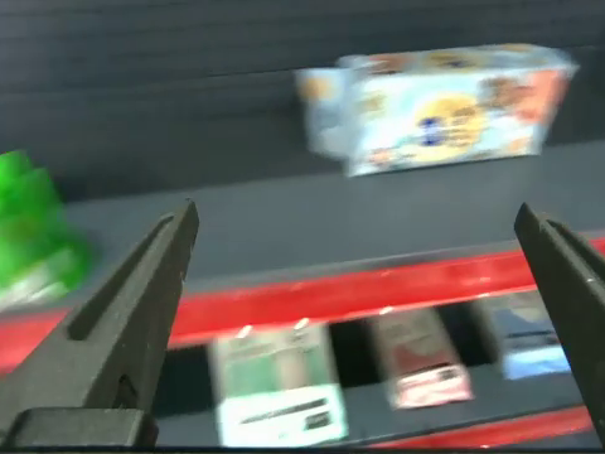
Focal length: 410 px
As seen in the photo, which lies farther from the camera: pixel column 601, row 203 or pixel column 604, row 68? Pixel column 604, row 68.
How far off is pixel column 320, row 92 from whoever took this picture in inches? 16.3 inches.
Give the 3D distance separating pixel column 599, row 293 and pixel column 320, row 92. Use inches. 14.3 inches.
Camera distance of pixel column 599, row 293 in inches? 3.4 inches.
How far into the scene is pixel column 248, row 102, counting from the camera in inches? 21.8 inches.
Depth reading at pixel column 579, row 303 in inches? 3.6 inches.
How far away does pixel column 359, row 411 sit from the point where this was shot in inches? 25.1 inches.
Now find how far pixel column 579, row 303 is from pixel column 601, row 203. Use inches. 13.9 inches.
